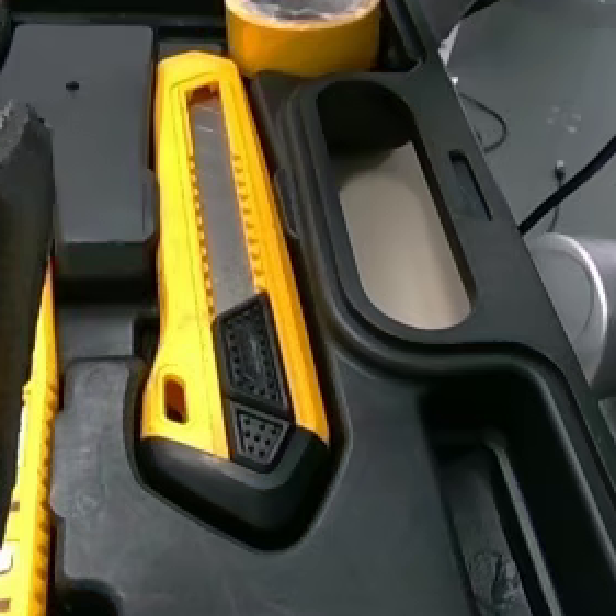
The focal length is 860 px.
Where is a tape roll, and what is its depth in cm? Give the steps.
Position in the image: (294, 20)
Edge pixels: (226, 19), (380, 19)
Size in the image = 380 - 226 = 154 px
Physical size ~ 4.5 cm
Depth = focal length * physical size / size in the image = 860 * 4.5 / 154 = 25.1 cm
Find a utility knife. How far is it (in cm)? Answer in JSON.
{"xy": [222, 270], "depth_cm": 20.0}
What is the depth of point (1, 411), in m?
0.08
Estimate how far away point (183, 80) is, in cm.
24.4
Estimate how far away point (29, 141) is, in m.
0.09
